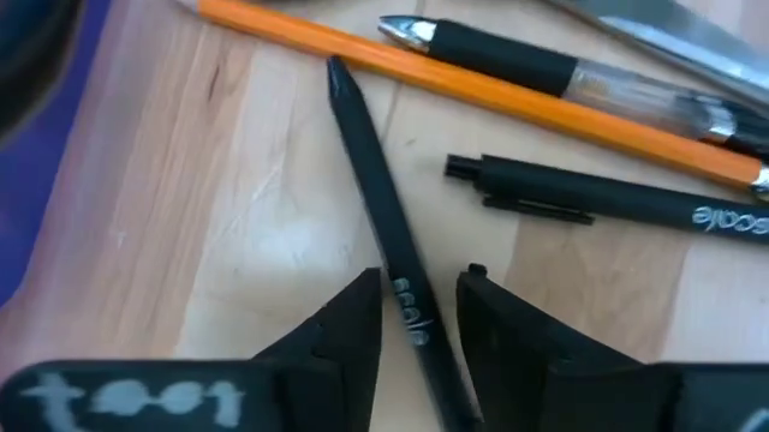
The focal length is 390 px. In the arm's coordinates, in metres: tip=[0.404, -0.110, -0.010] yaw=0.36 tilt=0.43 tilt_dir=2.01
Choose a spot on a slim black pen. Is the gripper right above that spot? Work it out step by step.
Slim black pen: at (383, 234)
Spot straight below the gripper: (422, 287)
Gap right in the image ~ -0.011 m
Gap up in the image ~ 0.015 m
Image right, in the arm's axes = (cos(yaw), sin(yaw)) = (cos(0.36), sin(0.36)) = (0.936, 0.352)
Image up, in the arm's axes = (-sin(yaw), cos(yaw)) = (-0.352, 0.936)
Move = gap right * image right + gap up * image up = -0.011 * (0.936, 0.352) + 0.015 * (-0.352, 0.936) = (-0.016, 0.010) m
New position = tip + move = (0.404, -0.110) + (-0.016, 0.010) = (0.388, -0.100) m
Length of the move = sqrt((-0.016)**2 + 0.010**2) = 0.019 m
Lined up (within 0.02 m)? 0.019 < 0.02, so yes
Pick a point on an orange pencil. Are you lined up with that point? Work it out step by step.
Orange pencil: at (505, 107)
Spot straight below the gripper: (422, 287)
Gap right in the image ~ 0.021 m
Gap up in the image ~ 0.047 m
Image right, in the arm's axes = (cos(yaw), sin(yaw)) = (cos(0.36), sin(0.36)) = (0.936, 0.352)
Image up, in the arm's axes = (-sin(yaw), cos(yaw)) = (-0.352, 0.936)
Move = gap right * image right + gap up * image up = 0.021 * (0.936, 0.352) + 0.047 * (-0.352, 0.936) = (0.003, 0.051) m
New position = tip + move = (0.404, -0.110) + (0.003, 0.051) = (0.407, -0.059) m
Length of the move = sqrt(0.003**2 + 0.051**2) = 0.051 m
Lined up (within 0.02 m)? 0.051 >= 0.02, so no
